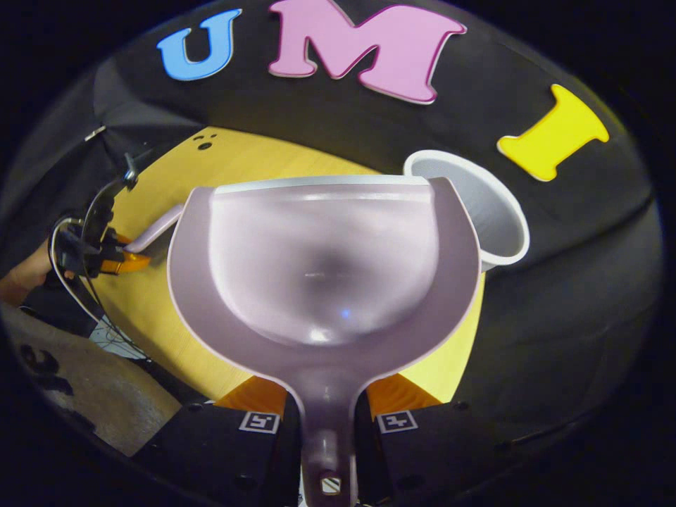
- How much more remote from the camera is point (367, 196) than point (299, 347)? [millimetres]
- 27 mm
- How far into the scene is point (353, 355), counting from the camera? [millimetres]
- 128 mm
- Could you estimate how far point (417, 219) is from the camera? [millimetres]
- 169 mm
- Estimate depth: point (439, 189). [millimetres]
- 166 mm
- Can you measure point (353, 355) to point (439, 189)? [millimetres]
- 155 mm
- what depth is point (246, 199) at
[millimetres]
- 165 mm
